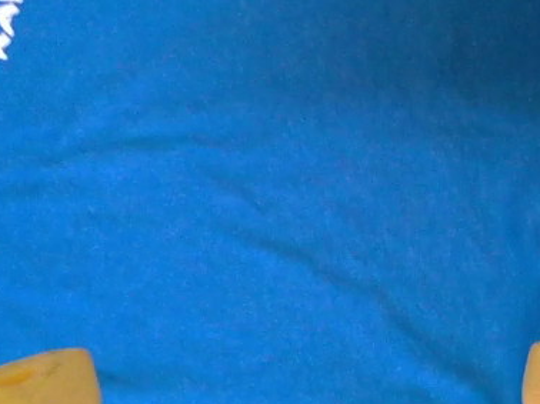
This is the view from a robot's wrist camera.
The gap between the jaw tips and the blue cloth at (297,160) is about 12 cm.
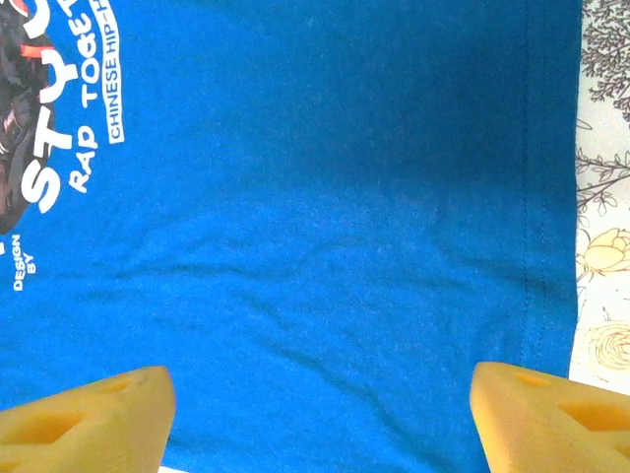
The gap between the jaw tips and the blue cloth at (327,222) is about 10 cm.
